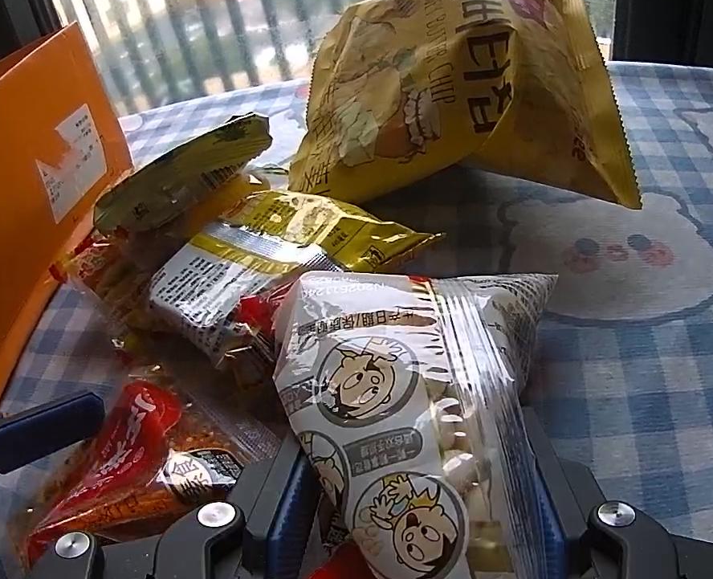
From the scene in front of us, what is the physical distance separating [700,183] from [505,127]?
0.121 meters

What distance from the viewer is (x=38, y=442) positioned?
13.9cm

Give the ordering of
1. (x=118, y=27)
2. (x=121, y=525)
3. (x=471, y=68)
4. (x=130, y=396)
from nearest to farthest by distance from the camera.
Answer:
(x=121, y=525)
(x=130, y=396)
(x=471, y=68)
(x=118, y=27)

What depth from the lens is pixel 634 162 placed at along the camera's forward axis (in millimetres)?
220

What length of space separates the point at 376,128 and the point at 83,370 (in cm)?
16.5

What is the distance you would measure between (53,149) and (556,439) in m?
0.275

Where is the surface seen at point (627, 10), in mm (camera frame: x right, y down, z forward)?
(280, -303, 408)

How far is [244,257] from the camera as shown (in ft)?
0.576

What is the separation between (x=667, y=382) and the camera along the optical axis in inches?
5.47

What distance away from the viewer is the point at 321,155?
21.9 cm

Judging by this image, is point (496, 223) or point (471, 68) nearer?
point (471, 68)

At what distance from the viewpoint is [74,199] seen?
254 mm

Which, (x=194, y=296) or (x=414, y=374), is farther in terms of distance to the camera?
(x=194, y=296)

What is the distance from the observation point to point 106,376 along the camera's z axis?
19.1 cm

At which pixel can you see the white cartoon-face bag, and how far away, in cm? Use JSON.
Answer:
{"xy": [417, 428], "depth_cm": 8.5}

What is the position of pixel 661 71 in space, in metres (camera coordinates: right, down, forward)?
(0.214, -0.159, 0.281)

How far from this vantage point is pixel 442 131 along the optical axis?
183 millimetres

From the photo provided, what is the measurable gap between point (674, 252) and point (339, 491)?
0.562 ft
